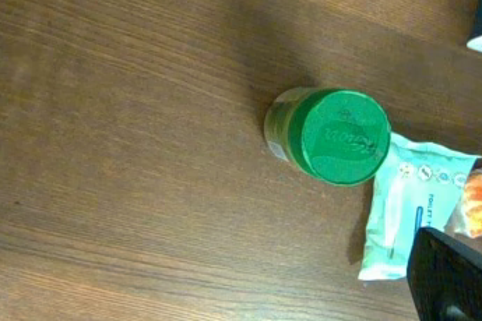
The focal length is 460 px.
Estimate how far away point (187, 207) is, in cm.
38.0
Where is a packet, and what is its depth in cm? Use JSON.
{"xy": [425, 170], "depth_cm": 37.9}
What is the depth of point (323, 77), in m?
0.40
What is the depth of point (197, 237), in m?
0.38
